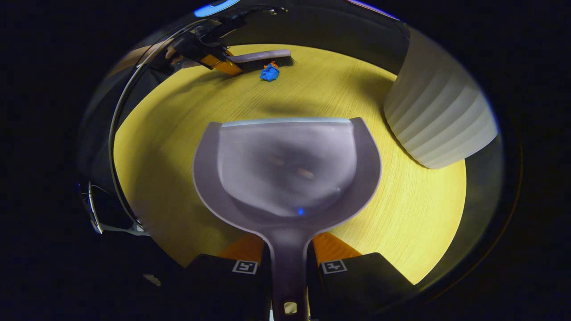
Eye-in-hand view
* **the point at (318, 145) depth value:** 172 mm
* **depth at the point at (319, 125):** 174 mm
* **more distant of the point at (213, 236) / the point at (196, 134):** the point at (196, 134)
* **lens-to-point at (267, 111) distance:** 206 mm
* **the point at (183, 117) depth:** 223 mm
* **the point at (317, 235) range from camera:** 111 mm
* **Euclidean distance the point at (213, 236) to the point at (317, 235):** 125 mm
* **3D distance between the point at (318, 145) and the point at (267, 111):** 101 mm
